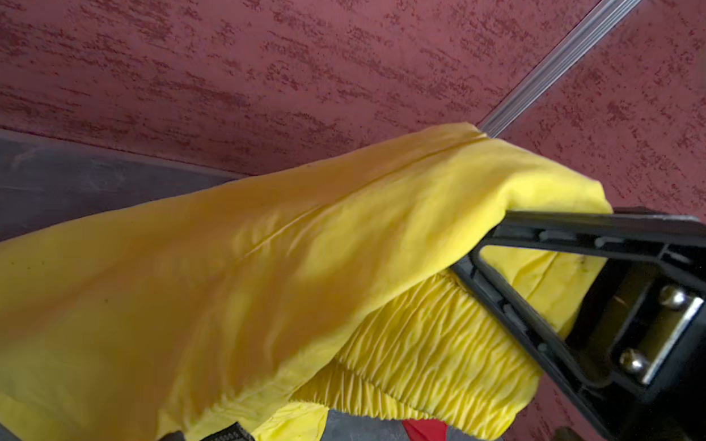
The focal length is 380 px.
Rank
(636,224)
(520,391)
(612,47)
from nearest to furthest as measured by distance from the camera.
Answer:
1. (636,224)
2. (520,391)
3. (612,47)

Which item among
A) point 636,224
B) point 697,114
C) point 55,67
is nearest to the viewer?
point 636,224

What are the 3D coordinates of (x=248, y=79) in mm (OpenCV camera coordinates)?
(-144, -182, 546)

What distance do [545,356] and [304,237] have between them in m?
0.091

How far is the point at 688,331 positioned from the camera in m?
0.100

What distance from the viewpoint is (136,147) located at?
0.578 meters

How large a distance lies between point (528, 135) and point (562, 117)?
0.068 meters

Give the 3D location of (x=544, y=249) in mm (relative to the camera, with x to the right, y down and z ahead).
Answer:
(60, 9, 117)

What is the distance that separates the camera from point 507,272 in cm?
13.0

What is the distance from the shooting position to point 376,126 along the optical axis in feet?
2.335

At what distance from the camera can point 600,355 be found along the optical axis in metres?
0.116

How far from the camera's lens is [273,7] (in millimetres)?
475

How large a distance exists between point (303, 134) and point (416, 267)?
57.4cm

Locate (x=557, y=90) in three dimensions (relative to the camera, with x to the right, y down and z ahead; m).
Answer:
(0.397, -0.234, 0.733)

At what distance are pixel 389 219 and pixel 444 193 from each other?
2.0 centimetres

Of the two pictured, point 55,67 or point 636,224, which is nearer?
point 636,224

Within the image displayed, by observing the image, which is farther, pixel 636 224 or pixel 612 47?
pixel 612 47

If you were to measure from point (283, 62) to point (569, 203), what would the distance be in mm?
492

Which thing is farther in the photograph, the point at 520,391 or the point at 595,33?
the point at 595,33

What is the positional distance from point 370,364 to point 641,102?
72.0cm

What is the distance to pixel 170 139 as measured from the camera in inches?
23.10

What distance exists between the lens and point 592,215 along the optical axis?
0.118 meters

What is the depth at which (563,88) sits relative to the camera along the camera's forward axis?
0.724 metres
